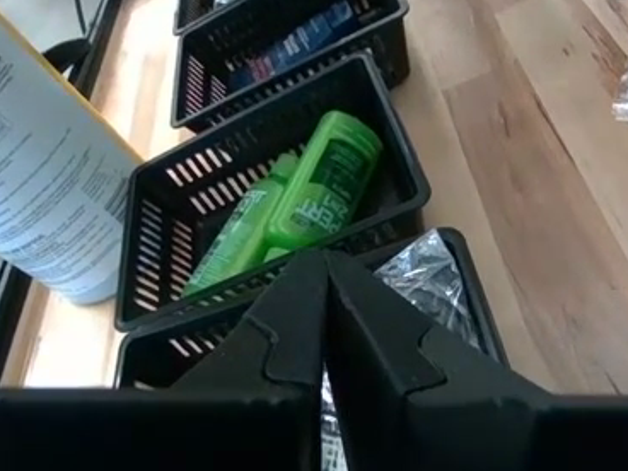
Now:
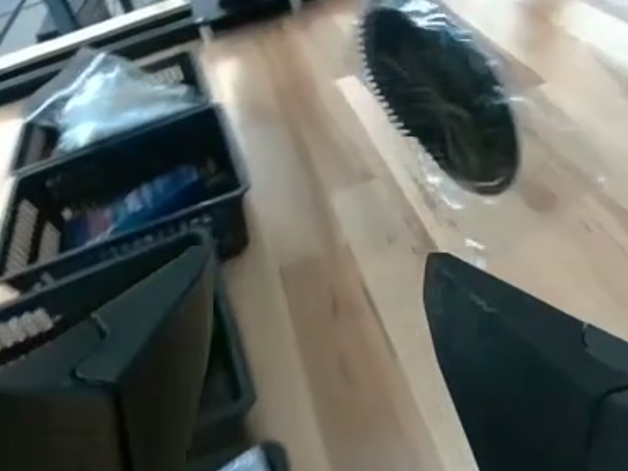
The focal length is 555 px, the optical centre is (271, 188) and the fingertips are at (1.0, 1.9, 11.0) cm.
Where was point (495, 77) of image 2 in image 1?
out of view
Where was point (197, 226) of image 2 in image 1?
[357, 52]
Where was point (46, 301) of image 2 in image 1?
[223, 136]
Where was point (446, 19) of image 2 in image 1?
out of view
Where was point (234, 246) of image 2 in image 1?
[396, 75]
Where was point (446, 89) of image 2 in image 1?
out of view
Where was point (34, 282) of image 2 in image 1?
[210, 122]
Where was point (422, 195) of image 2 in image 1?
out of view
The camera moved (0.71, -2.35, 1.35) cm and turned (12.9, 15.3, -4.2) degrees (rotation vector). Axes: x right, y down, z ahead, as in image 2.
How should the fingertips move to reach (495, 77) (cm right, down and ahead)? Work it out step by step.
In image 1: out of view, so can't triangulate
Depth by eye ~ 17.3 cm
Right of the camera = (x - centre x) * depth / focal length = (495 - 271) * 17.3 / 555 = 7.0 cm
Down from the camera = (y - centre y) * depth / focal length = (77 - 188) * 17.3 / 555 = -3.5 cm
Offset = (right, down, depth) - fingertips = (7.0, -3.5, 17.3) - (1.0, 1.9, 11.0) = (6.0, -5.4, 6.3) cm
If I closed now, would that point be between the fingertips? no
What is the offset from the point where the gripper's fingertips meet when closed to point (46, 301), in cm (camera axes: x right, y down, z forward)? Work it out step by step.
In image 1: (223, 136)
Lens distortion: small
With the camera's turn undone = (223, 136) rotated by (-12.9, -15.3, 4.2) degrees = (65, 253)
Shift in y = 253 - 301 = -48 px
Pixels from centre = 253 - 188 = 65 px
Depth = (focal length * move down - pixels from centre * move ahead) / shift = (555 * (-2.35) - 65 * 1.35) / (-48) = (-1304.25 - 87.75) / (-48) = -1392 / (-48) = 29.0 cm
Right of the camera = (x - centre x) * depth / focal length = (46 - 271) * 29.0 / 555 = -11.8 cm
Down from the camera = (y - centre y) * depth / focal length = (301 - 188) * 29.0 / 555 = 5.9 cm
Offset = (right, down, depth) - fingertips = (-11.8, 5.9, 29.0) - (1.0, 1.9, 11.0) = (-12.8, 4.0, 18.0) cm
If I closed now, would that point be between the fingertips? no
